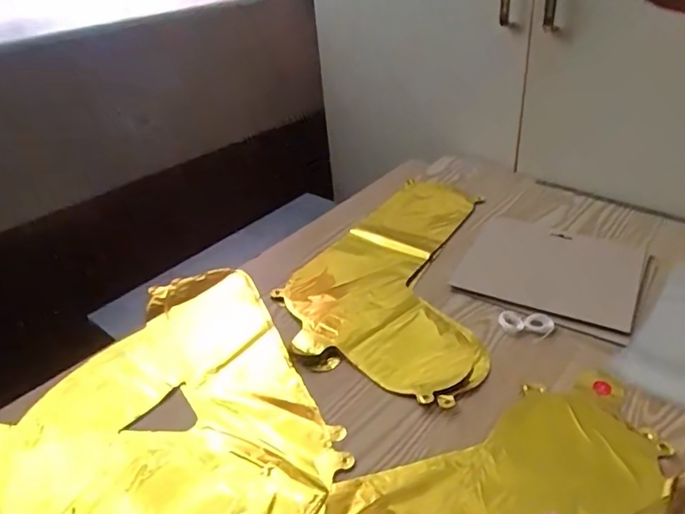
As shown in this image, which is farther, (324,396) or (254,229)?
(254,229)

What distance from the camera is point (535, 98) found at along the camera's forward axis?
80.0cm

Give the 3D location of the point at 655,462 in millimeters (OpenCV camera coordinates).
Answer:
(245, 161, 406)

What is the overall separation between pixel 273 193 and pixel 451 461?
0.798 metres

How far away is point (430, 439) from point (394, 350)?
10.6 centimetres

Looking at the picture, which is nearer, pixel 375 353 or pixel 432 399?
pixel 432 399

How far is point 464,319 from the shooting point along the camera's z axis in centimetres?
56.7

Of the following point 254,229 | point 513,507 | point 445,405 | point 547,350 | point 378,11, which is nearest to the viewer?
point 513,507

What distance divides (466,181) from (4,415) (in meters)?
0.692

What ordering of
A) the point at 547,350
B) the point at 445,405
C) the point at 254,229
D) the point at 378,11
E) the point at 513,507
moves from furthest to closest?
the point at 378,11 > the point at 254,229 > the point at 547,350 > the point at 445,405 > the point at 513,507

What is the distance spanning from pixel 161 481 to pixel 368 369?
0.207 m

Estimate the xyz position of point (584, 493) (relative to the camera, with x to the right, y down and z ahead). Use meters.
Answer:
(0.178, 0.174, 0.383)

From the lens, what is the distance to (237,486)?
16.31 inches

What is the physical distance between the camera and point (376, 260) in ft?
2.153

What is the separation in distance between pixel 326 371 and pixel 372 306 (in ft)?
0.338

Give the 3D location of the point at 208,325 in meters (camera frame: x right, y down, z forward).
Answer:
(-0.150, 0.077, 0.579)

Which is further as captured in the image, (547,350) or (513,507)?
(547,350)

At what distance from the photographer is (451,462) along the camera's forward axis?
42.1 centimetres

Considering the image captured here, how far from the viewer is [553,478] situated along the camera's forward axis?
15.63 inches

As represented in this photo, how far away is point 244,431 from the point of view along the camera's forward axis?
45.7cm

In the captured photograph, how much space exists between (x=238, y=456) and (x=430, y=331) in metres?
0.230

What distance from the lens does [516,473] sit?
40.6 cm

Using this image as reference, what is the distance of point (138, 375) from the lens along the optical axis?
527 millimetres
